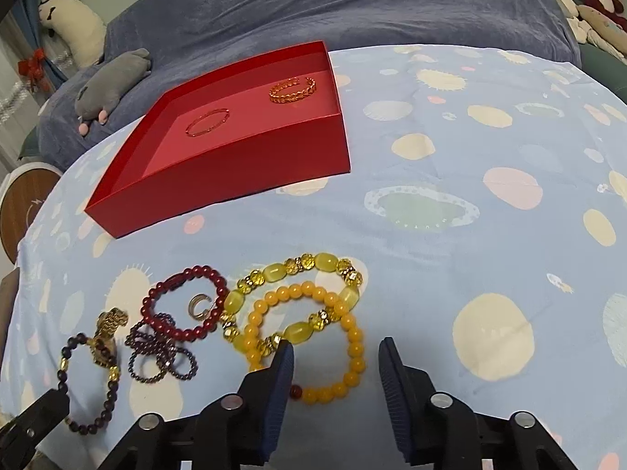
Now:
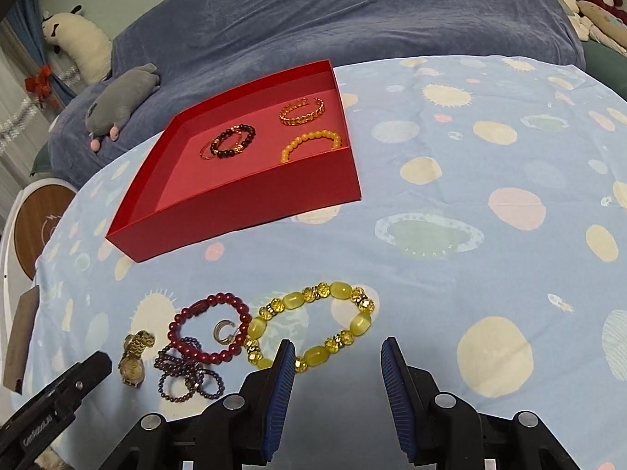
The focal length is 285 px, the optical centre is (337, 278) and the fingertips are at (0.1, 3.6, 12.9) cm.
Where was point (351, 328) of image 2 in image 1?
[337, 303]
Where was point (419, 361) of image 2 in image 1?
[412, 338]
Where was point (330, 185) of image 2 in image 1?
[319, 154]
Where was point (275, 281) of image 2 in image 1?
[255, 253]
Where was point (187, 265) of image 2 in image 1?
[166, 238]
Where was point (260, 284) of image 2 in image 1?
[239, 256]
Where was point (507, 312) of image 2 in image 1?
[506, 290]
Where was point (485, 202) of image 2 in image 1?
[480, 179]
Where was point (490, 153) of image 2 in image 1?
[484, 134]
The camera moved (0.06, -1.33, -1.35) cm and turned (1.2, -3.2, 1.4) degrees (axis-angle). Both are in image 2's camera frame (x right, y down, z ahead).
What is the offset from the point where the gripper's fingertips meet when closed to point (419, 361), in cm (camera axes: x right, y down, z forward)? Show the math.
Same point in image 1: (412, 338)
Lens distortion: too large to triangulate
Depth by eye: about 14.7 cm
Right of the camera: about 4.5 cm
Down from the camera: about 4.5 cm
Offset = (right, down, depth) - fingertips = (4.5, 4.5, 14.7) - (0.1, 3.6, 12.9) = (4.4, 0.9, 1.8) cm
Is that point where the fingertips would close? maybe
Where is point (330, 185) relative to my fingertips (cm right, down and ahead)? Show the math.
Same point in image 1: (319, 154)
Lens distortion: too large to triangulate
Depth by eye: about 19.6 cm
Right of the camera: about -0.5 cm
Down from the camera: about -6.7 cm
Offset = (right, down, depth) - fingertips = (-0.5, -6.7, 19.6) - (0.1, 3.6, 12.9) = (-0.6, -10.3, 6.7) cm
Is that point where the fingertips would close? no
